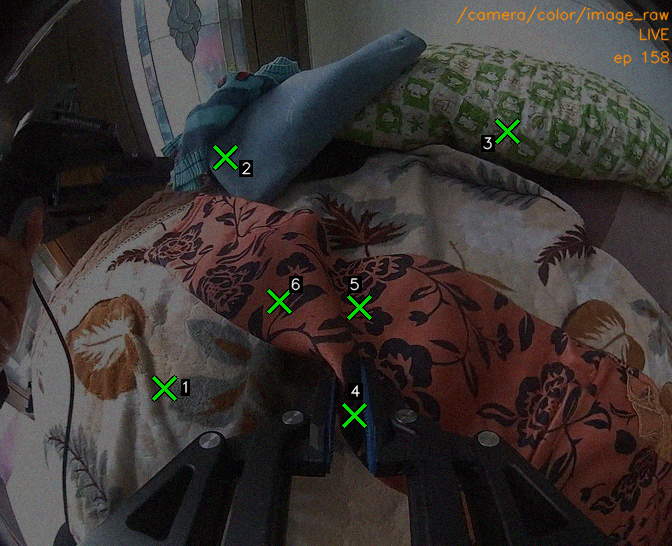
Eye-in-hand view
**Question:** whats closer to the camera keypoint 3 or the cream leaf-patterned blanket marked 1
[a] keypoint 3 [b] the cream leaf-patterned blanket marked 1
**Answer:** b

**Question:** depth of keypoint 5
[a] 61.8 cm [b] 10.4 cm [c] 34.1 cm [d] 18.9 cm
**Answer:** d

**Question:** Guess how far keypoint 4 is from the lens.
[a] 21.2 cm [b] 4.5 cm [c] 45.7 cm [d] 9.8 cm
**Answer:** d

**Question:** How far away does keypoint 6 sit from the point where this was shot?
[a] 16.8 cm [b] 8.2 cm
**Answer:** a

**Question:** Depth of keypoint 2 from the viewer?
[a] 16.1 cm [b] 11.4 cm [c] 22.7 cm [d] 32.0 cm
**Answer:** d

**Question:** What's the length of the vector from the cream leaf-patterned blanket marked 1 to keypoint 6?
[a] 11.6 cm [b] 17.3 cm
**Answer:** a

